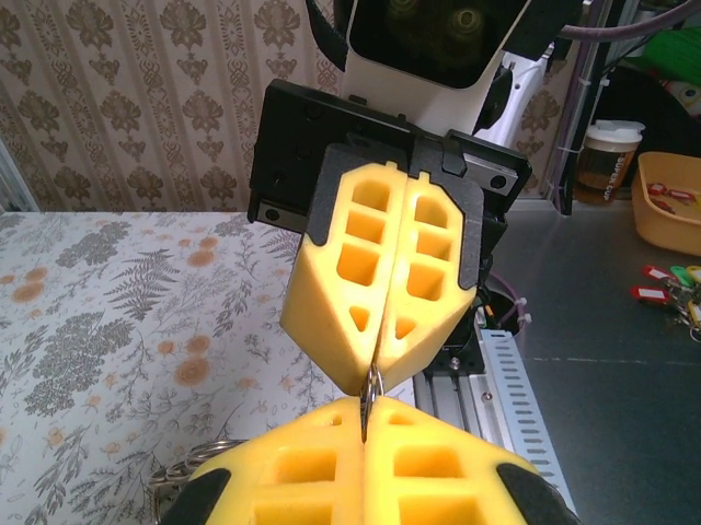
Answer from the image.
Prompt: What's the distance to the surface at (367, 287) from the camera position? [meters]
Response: About 0.109 m

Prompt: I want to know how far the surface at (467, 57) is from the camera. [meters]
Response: About 0.124 m

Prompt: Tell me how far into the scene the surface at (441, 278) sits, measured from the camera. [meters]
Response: About 0.118 m

